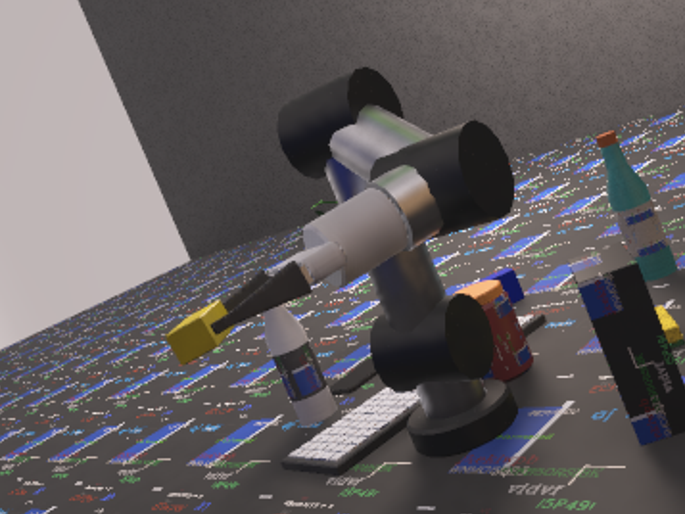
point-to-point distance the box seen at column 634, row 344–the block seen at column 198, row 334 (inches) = 15.6
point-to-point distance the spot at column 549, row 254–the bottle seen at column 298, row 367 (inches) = 26.8
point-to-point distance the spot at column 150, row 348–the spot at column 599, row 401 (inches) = 78.6
